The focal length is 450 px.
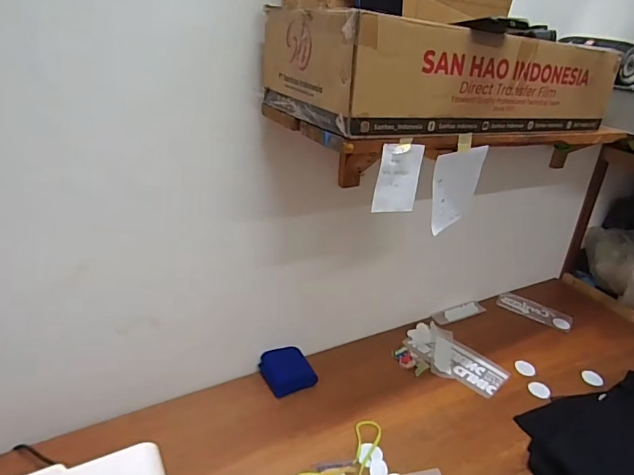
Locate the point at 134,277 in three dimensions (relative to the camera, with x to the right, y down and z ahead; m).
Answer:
(-0.358, 0.080, 0.954)

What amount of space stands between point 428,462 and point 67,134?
0.916 meters

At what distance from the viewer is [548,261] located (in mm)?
1605

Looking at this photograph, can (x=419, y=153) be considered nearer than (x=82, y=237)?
Yes

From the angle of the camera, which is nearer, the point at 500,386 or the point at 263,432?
the point at 263,432

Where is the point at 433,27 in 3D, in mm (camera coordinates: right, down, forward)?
(159, -288, 597)

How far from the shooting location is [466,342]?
1293 mm

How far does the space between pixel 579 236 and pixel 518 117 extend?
43.99 inches

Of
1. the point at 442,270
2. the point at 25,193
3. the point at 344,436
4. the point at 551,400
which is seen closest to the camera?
the point at 25,193

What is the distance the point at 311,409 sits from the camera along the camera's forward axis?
1.042 meters

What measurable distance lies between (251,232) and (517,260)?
100.3 cm

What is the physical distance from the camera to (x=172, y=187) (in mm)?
914

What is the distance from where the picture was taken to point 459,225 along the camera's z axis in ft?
4.417

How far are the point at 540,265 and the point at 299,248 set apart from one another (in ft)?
3.356

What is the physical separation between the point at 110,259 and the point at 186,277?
149mm

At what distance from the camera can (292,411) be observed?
1036 millimetres

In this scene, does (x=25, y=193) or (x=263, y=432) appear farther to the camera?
(x=263, y=432)

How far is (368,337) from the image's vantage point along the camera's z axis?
127.1 cm

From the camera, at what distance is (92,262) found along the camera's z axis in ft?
2.951

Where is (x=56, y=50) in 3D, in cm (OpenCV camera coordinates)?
(-37.3, -27.1, 70.7)

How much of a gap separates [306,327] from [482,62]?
748 millimetres

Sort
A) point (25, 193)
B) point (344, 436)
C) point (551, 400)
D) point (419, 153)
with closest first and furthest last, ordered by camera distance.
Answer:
1. point (419, 153)
2. point (25, 193)
3. point (344, 436)
4. point (551, 400)

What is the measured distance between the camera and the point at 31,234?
0.818 meters
